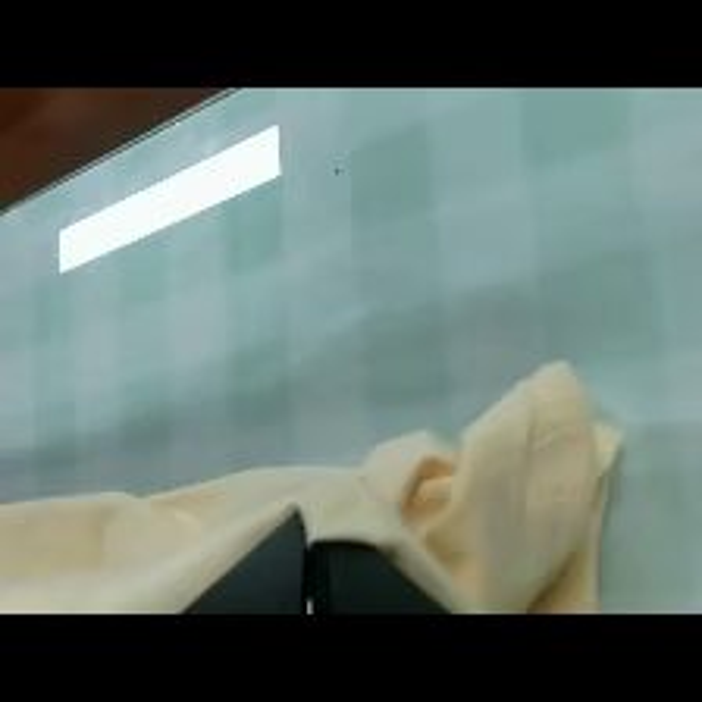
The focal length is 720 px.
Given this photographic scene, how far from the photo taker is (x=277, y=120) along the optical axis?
362mm

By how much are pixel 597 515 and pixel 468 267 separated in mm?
108

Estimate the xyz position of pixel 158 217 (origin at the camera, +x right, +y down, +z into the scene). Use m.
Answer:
(-0.082, -0.098, 0.403)

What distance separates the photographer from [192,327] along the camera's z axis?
1.232 feet

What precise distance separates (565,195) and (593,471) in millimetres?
105

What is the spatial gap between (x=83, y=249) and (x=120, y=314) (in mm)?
60

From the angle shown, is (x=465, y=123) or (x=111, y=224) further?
(x=111, y=224)

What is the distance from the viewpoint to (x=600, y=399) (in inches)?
10.06

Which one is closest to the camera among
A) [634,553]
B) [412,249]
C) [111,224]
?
[634,553]

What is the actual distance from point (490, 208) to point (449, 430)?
0.297 feet

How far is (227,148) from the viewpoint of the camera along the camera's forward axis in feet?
1.246

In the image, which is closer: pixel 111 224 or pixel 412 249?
pixel 412 249

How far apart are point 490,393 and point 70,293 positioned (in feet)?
0.905

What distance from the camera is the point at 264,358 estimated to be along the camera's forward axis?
0.346 m

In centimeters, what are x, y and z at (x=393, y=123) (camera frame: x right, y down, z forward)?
(4.0, -12.1, 32.4)

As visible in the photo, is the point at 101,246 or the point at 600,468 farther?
the point at 101,246

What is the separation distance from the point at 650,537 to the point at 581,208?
12.1 centimetres

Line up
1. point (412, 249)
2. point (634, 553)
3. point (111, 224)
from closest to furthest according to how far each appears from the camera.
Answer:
point (634, 553) < point (412, 249) < point (111, 224)

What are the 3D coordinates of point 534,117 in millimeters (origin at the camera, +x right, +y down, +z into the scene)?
(91, -109, 286)

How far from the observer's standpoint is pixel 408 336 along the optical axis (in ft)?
0.991

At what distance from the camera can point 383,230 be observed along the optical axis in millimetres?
316

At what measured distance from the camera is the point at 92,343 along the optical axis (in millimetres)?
421

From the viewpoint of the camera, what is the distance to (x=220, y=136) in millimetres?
383
